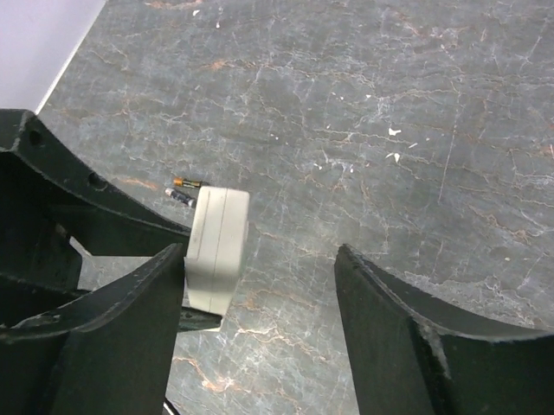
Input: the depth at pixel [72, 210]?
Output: 16.4cm
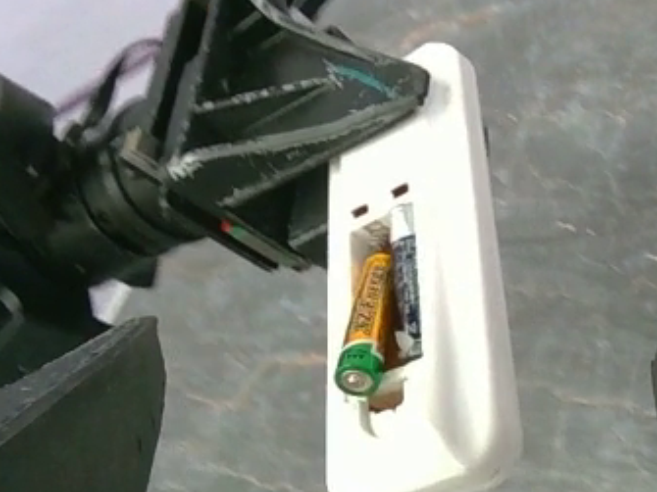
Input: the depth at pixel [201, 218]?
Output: 27.6cm
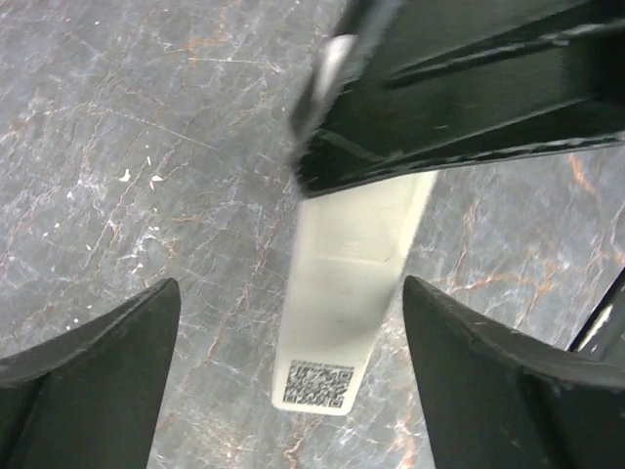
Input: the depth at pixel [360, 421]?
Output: 30.4cm
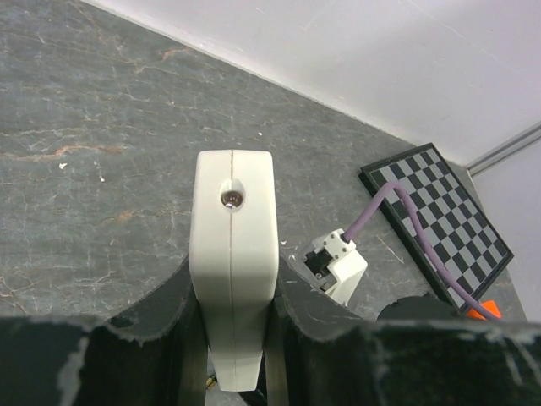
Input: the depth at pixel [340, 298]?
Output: 31.2cm
